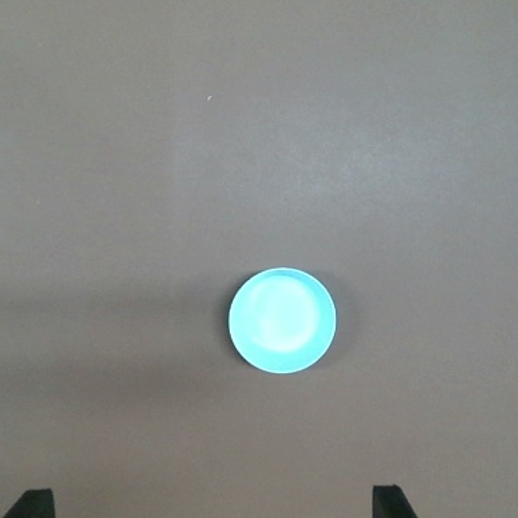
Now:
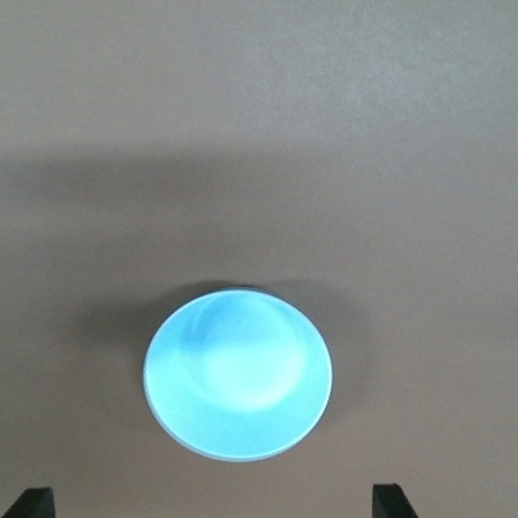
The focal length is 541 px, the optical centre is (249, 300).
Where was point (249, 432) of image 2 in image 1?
[288, 360]
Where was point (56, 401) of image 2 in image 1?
[165, 346]
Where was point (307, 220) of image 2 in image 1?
[323, 235]
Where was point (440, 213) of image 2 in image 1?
[398, 233]
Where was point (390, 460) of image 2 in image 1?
[373, 388]
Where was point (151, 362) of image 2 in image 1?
[232, 314]
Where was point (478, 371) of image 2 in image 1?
[424, 329]
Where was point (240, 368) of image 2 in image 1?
[282, 324]
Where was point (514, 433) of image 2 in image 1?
[448, 371]
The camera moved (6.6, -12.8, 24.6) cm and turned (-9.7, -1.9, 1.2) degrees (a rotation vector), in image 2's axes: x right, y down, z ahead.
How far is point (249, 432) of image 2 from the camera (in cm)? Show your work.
Match in image 1: (288, 360)
Lens distortion: small
Corrected for the turn = (288, 360) rotated by (9.7, 1.9, -1.2) degrees = (306, 267)
Disparity in y = 267 - 432 = -165 px
Pixels from centre = 267 - 300 = -33 px
Depth = (focal length × move down - pixels from centre × move ahead) / disparity = (541 × (-12.8) - (-33) × 24.6) / (-165) = (-6924.8 - (-811.8)) / (-165) = -6113 / (-165) = 37.0 cm
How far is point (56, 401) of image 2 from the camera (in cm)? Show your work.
Match in image 1: (165, 346)
Lens distortion: small
Corrected for the turn = (165, 346) rotated by (9.7, 1.9, -1.2) degrees = (183, 256)
Disparity in y = 256 - 401 = -145 px
Pixels from centre = 256 - 300 = -44 px
Depth = (focal length × move down - pixels from centre × move ahead) / disparity = (541 × (-12.8) - (-44) × 24.6) / (-145) = (-6924.8 - (-1082.4)) / (-145) = -5842.4 / (-145) = 40.3 cm
